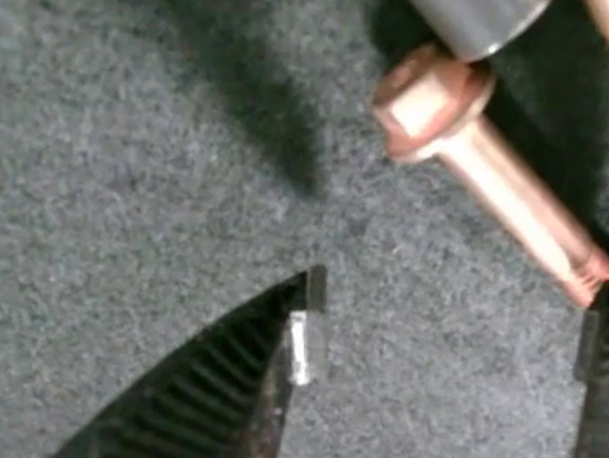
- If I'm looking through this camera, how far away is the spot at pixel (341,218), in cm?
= 13.4
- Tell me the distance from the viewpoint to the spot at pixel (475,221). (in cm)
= 12.6
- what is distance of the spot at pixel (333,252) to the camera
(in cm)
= 13.8
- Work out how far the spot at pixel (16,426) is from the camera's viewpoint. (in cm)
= 19.4
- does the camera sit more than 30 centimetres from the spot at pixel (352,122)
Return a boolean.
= False
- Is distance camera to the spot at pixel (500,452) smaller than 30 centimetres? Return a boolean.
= True
